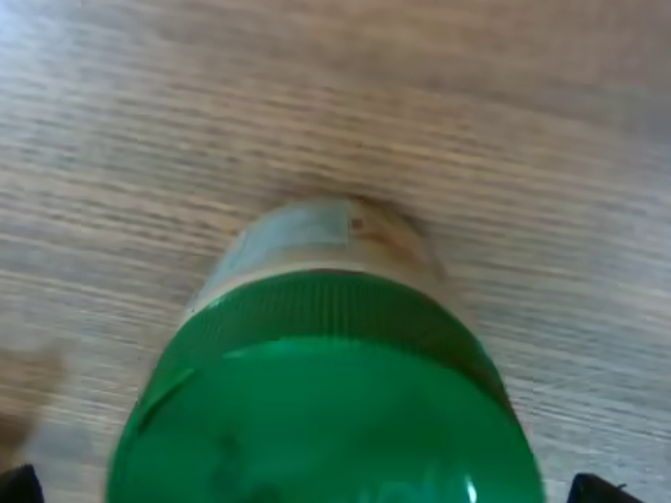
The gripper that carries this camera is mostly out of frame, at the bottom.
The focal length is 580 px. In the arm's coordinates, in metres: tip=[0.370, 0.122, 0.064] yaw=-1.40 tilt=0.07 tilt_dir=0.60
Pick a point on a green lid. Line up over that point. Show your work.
Green lid: pixel (325, 468)
Going straight down, the gripper lands at: (300, 499)
Gap right in the picture ~ 0.003 m
Gap up in the picture ~ 0.019 m
Picture right, in the arm's axes = (cos(yaw), sin(yaw)) = (cos(-1.40), sin(-1.40)) = (0.170, -0.985)
Picture up, in the arm's axes = (-sin(yaw), cos(yaw)) = (0.985, 0.170)
Move = gap right * picture right + gap up * picture up = 0.003 * (0.170, -0.985) + 0.019 * (0.985, 0.170) = (0.019, 0.000) m
Target = tip + move = (0.370, 0.122) + (0.019, 0.000) = (0.389, 0.122) m
Length of the move = sqrt(0.019**2 + 0.000**2) = 0.019 m
Lined up to begin with (within 0.02 m)? 0.019 < 0.02, so yes
